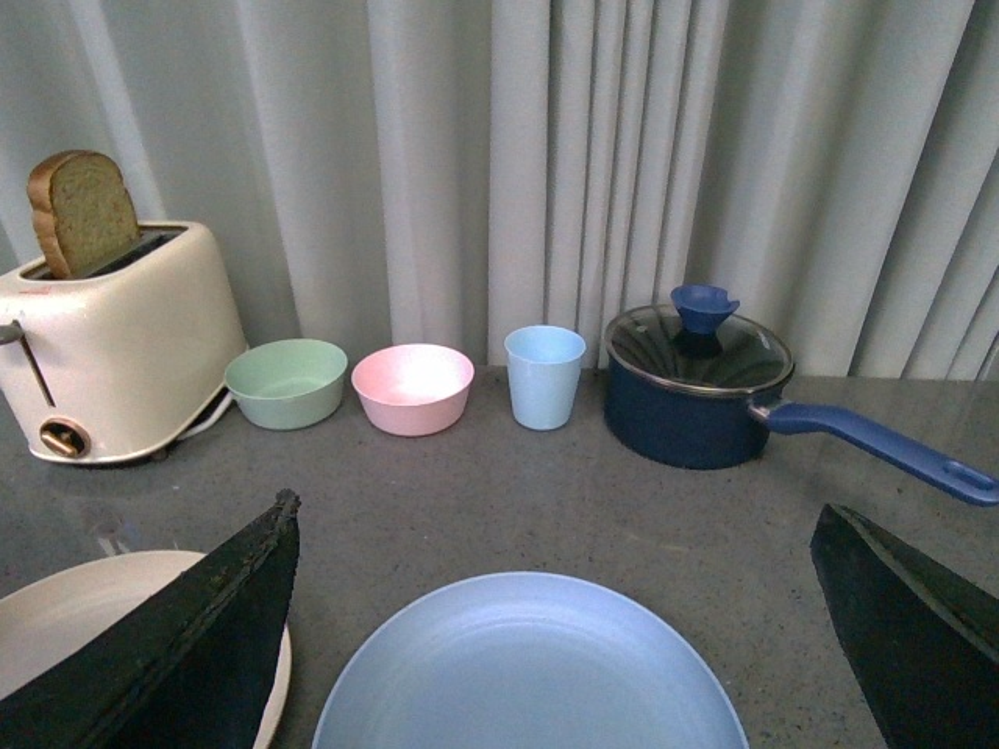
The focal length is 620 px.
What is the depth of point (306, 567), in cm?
44.8
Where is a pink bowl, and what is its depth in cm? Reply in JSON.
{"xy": [411, 386], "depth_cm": 64.3}
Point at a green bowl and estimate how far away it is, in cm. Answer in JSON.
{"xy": [286, 383], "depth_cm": 65.3}
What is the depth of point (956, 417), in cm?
62.8
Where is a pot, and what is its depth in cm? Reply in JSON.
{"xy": [698, 373], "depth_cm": 52.1}
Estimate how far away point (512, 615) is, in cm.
40.1
